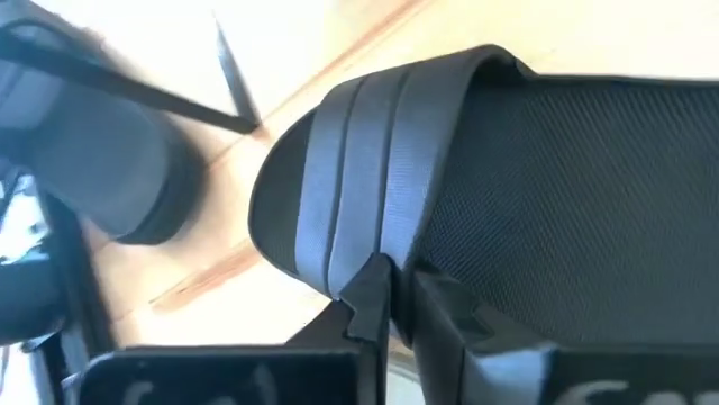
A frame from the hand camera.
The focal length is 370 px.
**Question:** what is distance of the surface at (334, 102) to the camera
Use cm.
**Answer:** 12.6 cm

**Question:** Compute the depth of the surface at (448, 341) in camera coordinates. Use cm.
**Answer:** 6.3 cm

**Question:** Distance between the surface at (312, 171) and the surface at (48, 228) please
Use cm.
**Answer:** 25.0 cm

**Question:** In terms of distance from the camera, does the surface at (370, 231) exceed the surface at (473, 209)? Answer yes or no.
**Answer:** no

